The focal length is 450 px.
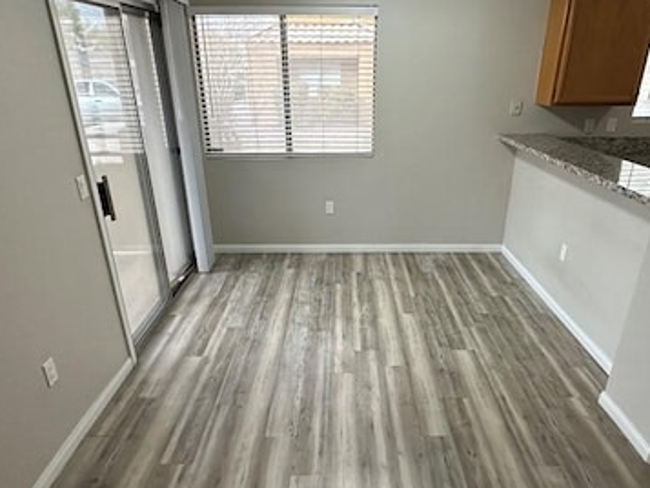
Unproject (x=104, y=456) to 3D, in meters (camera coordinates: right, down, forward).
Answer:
(-0.99, 0.96, 1.99)

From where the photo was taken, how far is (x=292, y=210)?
13.8ft

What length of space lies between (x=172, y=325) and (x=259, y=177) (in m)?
1.59

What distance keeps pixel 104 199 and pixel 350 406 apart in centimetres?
166

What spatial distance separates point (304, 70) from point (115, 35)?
58.3 inches

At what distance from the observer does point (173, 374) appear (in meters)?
2.58

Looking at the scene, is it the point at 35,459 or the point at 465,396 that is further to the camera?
the point at 465,396

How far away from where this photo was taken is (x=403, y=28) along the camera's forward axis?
3.67m

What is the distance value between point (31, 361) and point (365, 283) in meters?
2.43

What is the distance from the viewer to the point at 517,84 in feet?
12.4

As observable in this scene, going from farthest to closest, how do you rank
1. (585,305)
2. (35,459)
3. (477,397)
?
(585,305) → (477,397) → (35,459)

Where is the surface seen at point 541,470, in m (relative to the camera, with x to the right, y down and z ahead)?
(0.94, 0.98, 1.83)

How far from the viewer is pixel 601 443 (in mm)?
1963

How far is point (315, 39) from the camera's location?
375cm

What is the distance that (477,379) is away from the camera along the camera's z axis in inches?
96.4

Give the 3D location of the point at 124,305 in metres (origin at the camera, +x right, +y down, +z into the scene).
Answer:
(-1.13, 0.36, 2.58)

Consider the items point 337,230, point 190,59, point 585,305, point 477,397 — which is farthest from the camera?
point 337,230

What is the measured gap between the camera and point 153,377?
8.37 feet

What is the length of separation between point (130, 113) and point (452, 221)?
2792 millimetres

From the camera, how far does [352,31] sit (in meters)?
3.72

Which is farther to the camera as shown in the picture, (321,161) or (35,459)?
(321,161)

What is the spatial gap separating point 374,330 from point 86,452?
1751 mm
